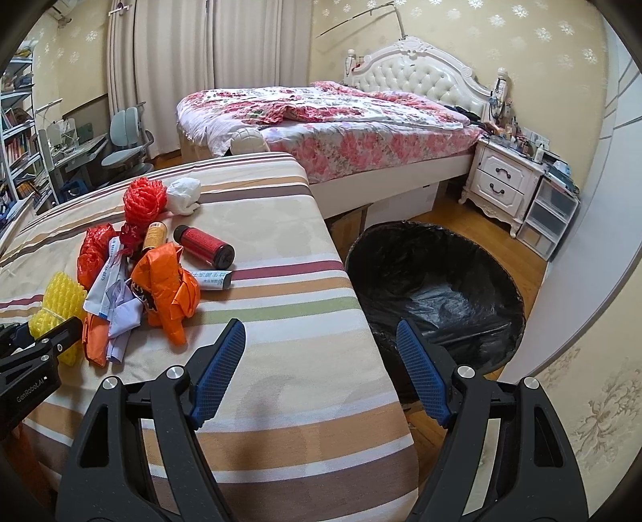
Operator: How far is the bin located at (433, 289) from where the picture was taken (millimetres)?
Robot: That's 414 mm.
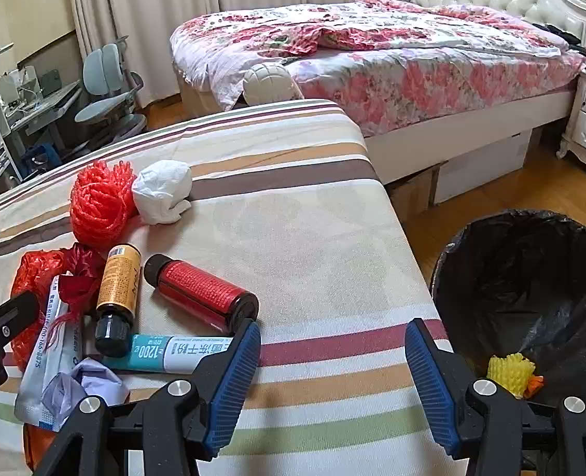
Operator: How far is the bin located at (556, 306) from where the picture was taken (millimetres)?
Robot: That's 281 mm.
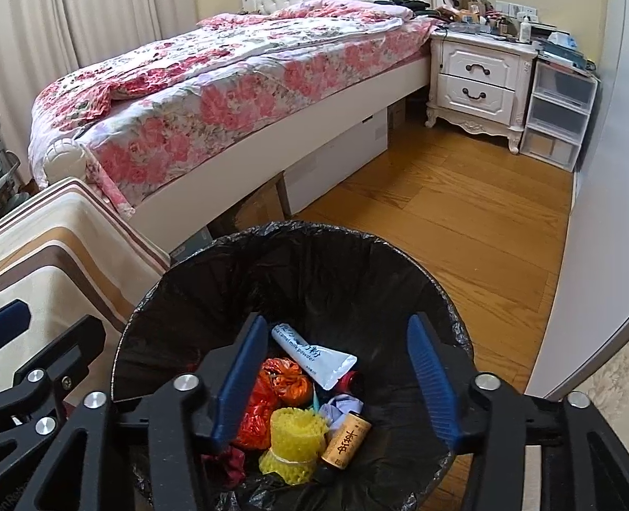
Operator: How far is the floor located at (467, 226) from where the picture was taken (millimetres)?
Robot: That's 1034 mm.
